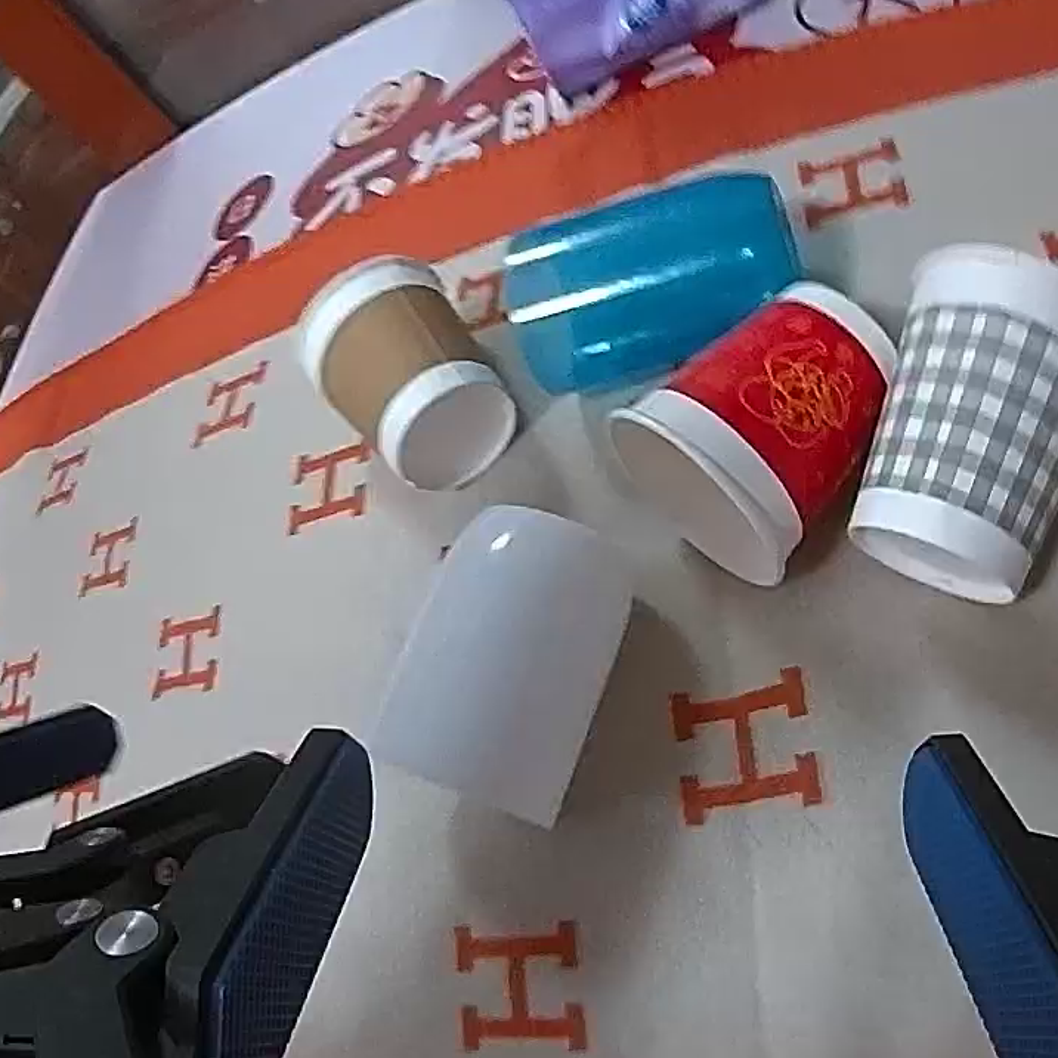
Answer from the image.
How wide must the gripper open to fit around the white cup located at 519,627 (cm)?
about 6.4 centimetres
What size is the white cup located at 519,627 along its longest edge (cm)?
about 9.4 centimetres
distance from camera to the red cup located at 757,433 (cm)?
about 26.7 centimetres
Range to the white cup located at 519,627 (cm)?
about 28.2 centimetres
Estimate the camera's range to the blue cup located at 616,293. (in cm)
about 33.4 centimetres
